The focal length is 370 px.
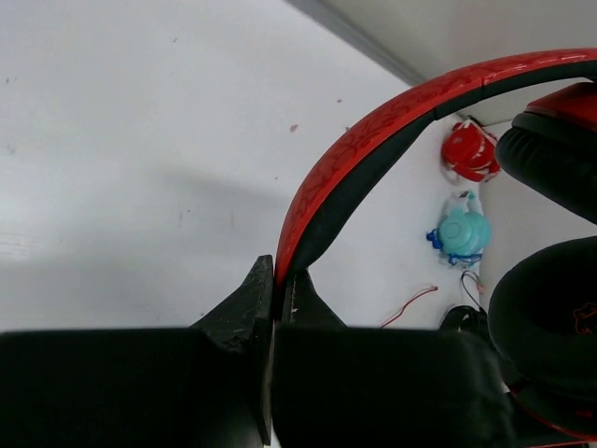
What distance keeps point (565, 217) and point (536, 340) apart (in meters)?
0.823

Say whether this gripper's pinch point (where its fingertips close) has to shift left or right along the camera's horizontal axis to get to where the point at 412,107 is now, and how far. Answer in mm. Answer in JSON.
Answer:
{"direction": "right", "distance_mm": 40}

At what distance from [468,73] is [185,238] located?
13.14 inches

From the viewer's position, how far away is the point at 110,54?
346 mm

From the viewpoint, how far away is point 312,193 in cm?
11.8

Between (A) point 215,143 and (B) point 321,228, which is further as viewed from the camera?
(A) point 215,143

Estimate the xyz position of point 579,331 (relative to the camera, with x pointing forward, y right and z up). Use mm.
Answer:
(148, 115, -43)

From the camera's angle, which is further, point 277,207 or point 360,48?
point 360,48

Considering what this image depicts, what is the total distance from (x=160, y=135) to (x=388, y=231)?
42.0 centimetres

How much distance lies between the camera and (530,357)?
0.507ft

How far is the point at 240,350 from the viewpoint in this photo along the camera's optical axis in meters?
0.060

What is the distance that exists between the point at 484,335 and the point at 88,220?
2.530 feet

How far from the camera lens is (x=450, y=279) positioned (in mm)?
805

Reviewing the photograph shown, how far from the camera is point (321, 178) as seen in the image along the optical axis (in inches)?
4.62

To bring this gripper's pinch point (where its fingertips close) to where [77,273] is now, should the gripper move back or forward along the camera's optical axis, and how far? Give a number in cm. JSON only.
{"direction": "forward", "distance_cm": 17.1}

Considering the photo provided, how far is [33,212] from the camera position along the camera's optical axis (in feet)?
0.984

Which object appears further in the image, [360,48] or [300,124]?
[360,48]

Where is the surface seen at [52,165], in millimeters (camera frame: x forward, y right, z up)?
(311, -211, 53)

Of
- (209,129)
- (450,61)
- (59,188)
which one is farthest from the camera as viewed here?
(450,61)

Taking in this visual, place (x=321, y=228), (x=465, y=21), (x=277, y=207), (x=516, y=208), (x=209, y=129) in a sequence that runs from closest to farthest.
1. (x=321, y=228)
2. (x=209, y=129)
3. (x=277, y=207)
4. (x=465, y=21)
5. (x=516, y=208)

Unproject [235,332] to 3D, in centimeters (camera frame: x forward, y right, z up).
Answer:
(7.7, -1.3, -2.2)

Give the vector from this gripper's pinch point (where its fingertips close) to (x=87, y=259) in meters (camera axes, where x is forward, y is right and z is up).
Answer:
(0.176, -0.183, -0.013)

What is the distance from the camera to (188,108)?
15.71 inches

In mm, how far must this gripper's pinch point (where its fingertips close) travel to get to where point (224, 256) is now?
285

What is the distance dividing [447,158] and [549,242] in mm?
316

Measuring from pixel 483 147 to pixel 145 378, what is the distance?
2.808 feet

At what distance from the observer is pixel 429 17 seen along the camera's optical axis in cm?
58.5
